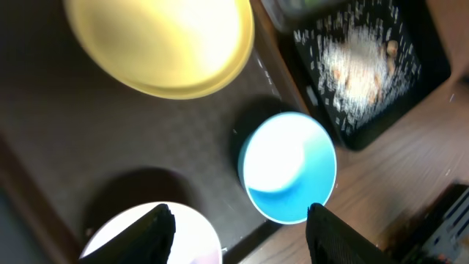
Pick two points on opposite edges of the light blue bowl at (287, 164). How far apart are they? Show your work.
Real size ≈ 11.5 cm
Edge pixels: (251, 199), (327, 135)
Apparent size = √((327 − 251)² + (199 − 135)²) = 99 px
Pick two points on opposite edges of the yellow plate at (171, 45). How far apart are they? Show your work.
Real size ≈ 16.9 cm
Edge pixels: (85, 49), (251, 49)
Apparent size = 251 − 85 = 166 px
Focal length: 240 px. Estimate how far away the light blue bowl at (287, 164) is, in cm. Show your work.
Depth = focal length × real size / apparent size = 240 × 11.5 / 99 = 27.9 cm
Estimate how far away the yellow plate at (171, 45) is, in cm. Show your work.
Depth = focal length × real size / apparent size = 240 × 16.9 / 166 = 24.4 cm
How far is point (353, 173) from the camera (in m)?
0.353
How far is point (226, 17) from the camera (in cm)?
27.9
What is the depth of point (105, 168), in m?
0.233
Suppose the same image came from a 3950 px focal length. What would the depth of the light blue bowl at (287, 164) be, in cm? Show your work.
Depth = focal length × real size / apparent size = 3950 × 11.5 / 99 = 458.8 cm
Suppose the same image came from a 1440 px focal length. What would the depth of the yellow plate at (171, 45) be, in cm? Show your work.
Depth = focal length × real size / apparent size = 1440 × 16.9 / 166 = 146.6 cm
